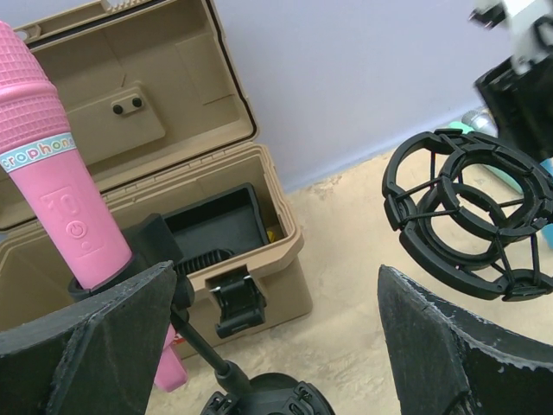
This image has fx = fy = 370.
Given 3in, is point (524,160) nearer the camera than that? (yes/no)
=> No.
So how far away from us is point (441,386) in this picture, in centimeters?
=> 8cm.
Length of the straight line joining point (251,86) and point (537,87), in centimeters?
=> 44cm.
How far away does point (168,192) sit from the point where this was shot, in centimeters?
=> 59cm.
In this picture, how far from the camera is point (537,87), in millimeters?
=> 288mm.
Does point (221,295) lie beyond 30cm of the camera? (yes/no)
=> Yes.
